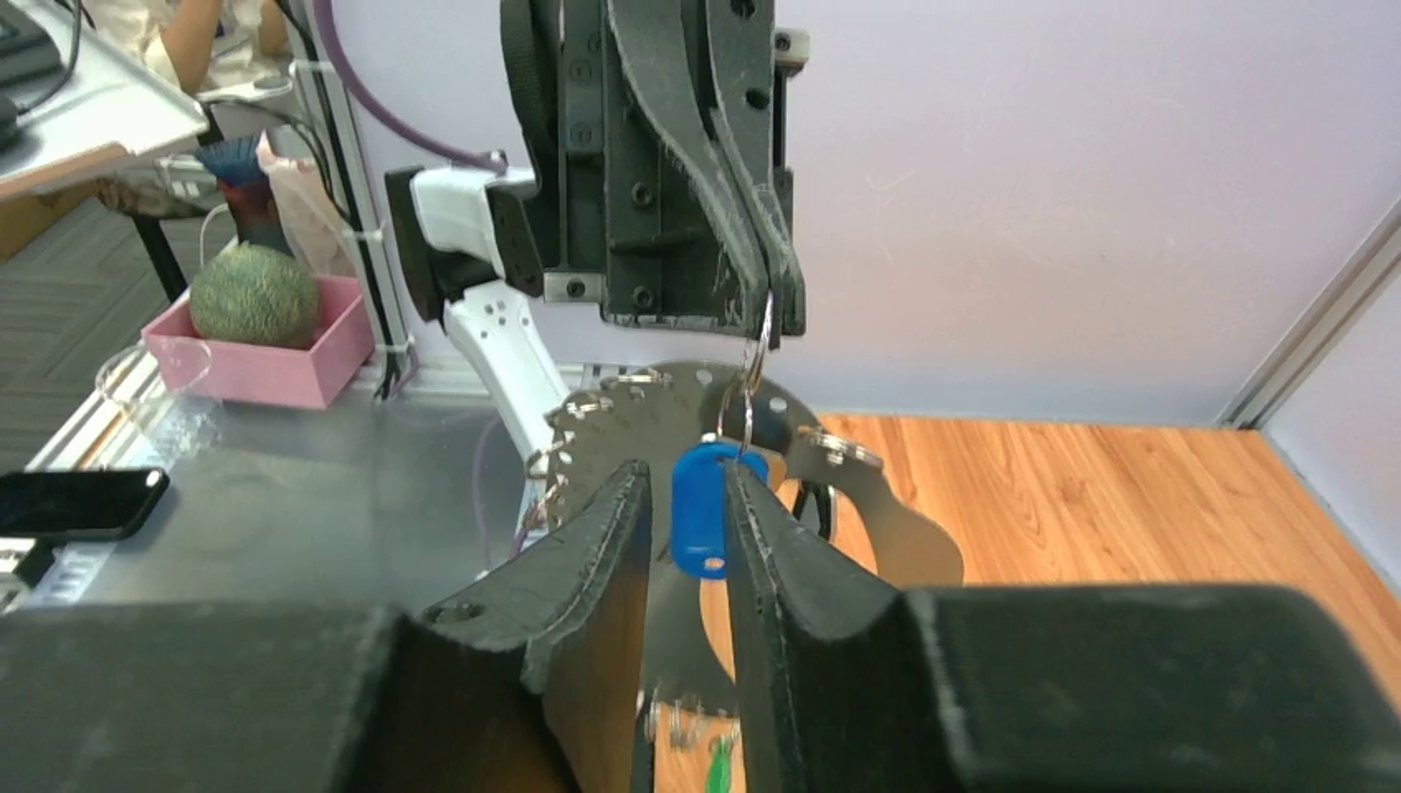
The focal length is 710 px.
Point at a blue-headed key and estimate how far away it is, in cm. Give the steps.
Position in the image: (698, 474)
Edge pixels: (679, 567), (734, 442)
Apparent size = sqrt((734 - 679)^2 + (567 - 442)^2) = 137 px
Physical size ≈ 2.8 cm
Distance = focal length * physical size / apparent size = 710 * 2.8 / 137 = 14.5 cm
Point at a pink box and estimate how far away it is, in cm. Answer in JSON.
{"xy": [270, 375], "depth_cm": 70.3}
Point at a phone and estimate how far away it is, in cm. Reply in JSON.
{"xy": [60, 504], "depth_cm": 61.6}
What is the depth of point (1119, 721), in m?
0.030
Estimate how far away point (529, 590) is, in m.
0.081
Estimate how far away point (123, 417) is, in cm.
71.1
